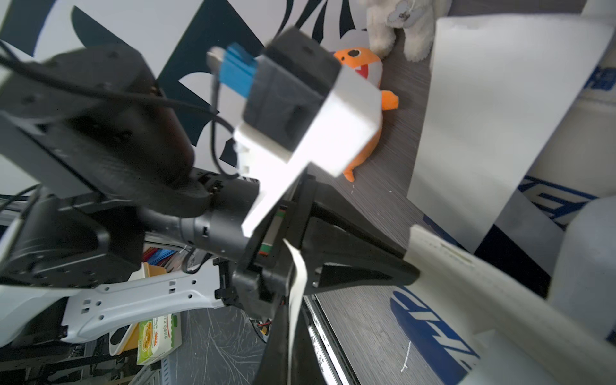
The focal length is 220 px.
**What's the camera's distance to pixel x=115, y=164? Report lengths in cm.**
9.7 centimeters

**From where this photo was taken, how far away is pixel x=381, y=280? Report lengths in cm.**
14.4 centimeters

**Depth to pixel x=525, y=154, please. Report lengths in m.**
0.110 meters

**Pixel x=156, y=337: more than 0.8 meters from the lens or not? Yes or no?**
No

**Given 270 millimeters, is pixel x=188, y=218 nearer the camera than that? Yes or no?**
Yes

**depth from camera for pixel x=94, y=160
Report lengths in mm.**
94 millimeters

